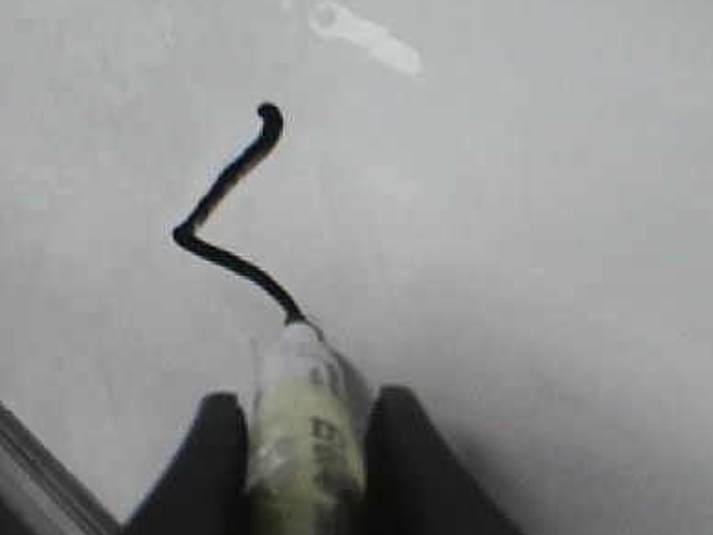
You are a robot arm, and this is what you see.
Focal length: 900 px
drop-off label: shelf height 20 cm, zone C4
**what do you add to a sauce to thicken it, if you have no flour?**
cornstarch mixed with cold water

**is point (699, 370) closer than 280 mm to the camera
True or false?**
true

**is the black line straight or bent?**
It's bent, with a sharp corner partway along.

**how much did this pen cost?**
Can't tell the price of the pen from the photo.

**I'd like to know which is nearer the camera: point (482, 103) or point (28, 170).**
point (482, 103)

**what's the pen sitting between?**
the two dark gripper fingers

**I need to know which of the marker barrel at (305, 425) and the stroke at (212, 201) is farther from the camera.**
stroke

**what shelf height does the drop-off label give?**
The label gives a shelf height of 20 cm.

